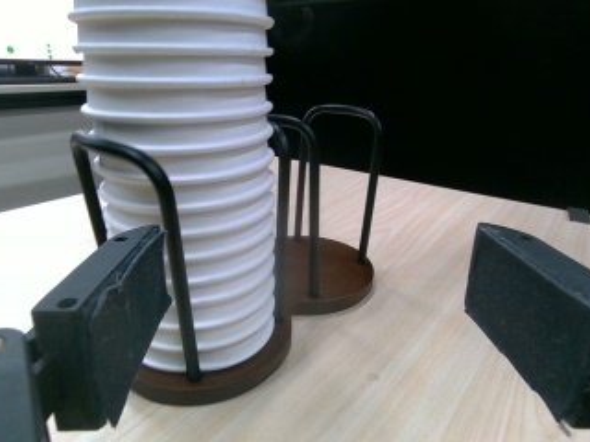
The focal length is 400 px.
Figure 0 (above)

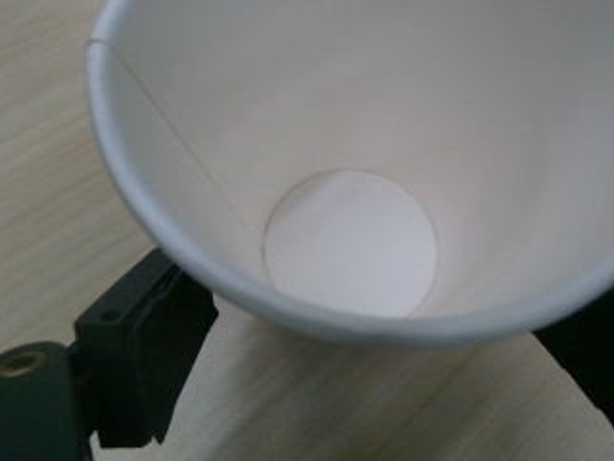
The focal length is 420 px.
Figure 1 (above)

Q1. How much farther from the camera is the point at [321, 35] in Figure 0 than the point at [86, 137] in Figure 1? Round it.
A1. 113 cm.

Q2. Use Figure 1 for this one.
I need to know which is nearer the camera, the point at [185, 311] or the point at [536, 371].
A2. The point at [185, 311].

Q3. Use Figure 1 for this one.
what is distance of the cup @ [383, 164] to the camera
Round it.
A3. 13 cm.

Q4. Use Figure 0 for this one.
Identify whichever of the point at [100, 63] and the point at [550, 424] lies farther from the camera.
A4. The point at [550, 424].

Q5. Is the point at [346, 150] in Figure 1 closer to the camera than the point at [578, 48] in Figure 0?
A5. Yes.

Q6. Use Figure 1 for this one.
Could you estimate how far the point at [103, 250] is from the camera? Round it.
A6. 15 cm.

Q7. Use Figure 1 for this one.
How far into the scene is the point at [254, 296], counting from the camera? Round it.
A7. 5 cm.

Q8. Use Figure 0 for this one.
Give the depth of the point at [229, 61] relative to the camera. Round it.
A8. 16 cm.

